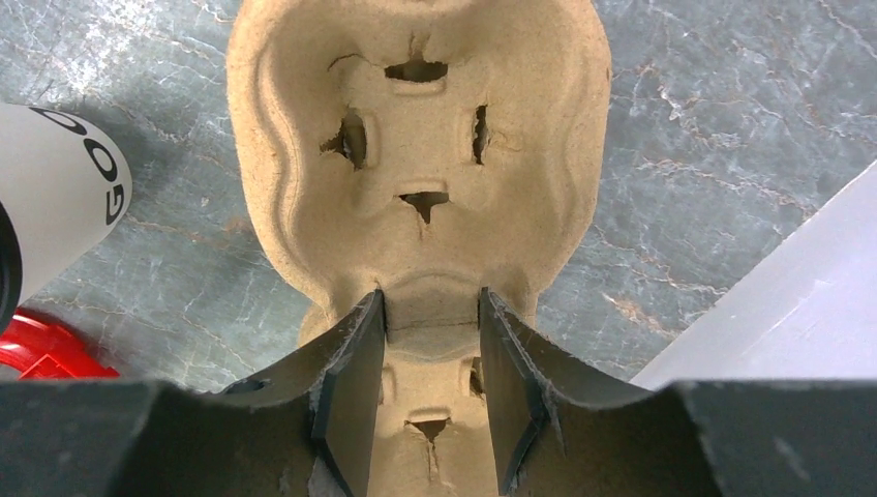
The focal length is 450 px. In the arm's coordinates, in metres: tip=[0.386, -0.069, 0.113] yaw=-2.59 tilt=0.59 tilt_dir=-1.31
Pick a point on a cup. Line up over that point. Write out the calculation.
Cup: pixel (65, 173)
Where the gripper would land: (431, 300)
Gap right in the image: about -0.129 m
Gap up in the image: about 0.038 m
Image right, in the arm's axes = (cos(yaw), sin(yaw)) = (cos(-2.59), sin(-2.59)) = (-0.852, -0.524)
Image up, in the arm's axes = (-sin(yaw), cos(yaw)) = (0.524, -0.852)
Move = gap right * image right + gap up * image up = -0.129 * (-0.852, -0.524) + 0.038 * (0.524, -0.852) = (0.130, 0.035) m
Goal = tip + move = (0.386, -0.069) + (0.130, 0.035) = (0.516, -0.034) m
Length of the move = sqrt(0.130^2 + 0.035^2) = 0.135 m
Lined up already (within 0.02 m)? 0.135 >= 0.02, so no
